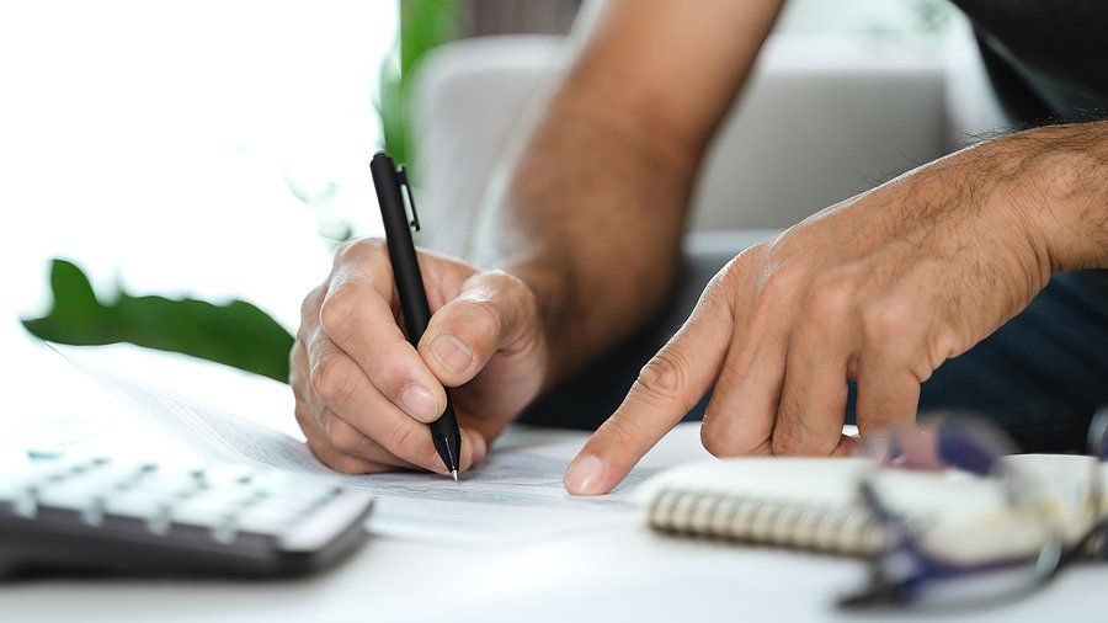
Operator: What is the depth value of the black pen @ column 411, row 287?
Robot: About 73.6 centimeters.
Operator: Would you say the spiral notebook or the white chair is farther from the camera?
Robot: Probably the white chair.
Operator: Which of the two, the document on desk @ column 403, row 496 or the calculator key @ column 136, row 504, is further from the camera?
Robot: The document on desk is more distant.
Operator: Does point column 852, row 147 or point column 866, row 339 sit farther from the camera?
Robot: That's point column 852, row 147.
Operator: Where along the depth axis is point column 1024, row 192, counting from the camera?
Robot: Point column 1024, row 192 sits about 66.4 centimeters away.
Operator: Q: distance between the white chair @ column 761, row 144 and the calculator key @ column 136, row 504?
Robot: It's about 105.9 centimeters.
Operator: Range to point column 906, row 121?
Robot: It's roughly 144.7 centimeters from the lens.
